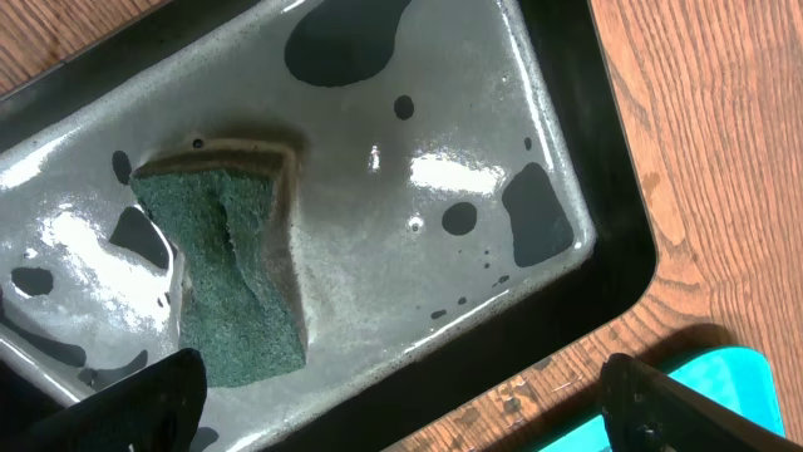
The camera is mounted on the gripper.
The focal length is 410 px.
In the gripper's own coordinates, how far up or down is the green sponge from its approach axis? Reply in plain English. 18mm up in the wrist view.
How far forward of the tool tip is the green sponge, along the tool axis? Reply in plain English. 55mm forward.
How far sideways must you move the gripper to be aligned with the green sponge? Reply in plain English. I'd say 65mm left.
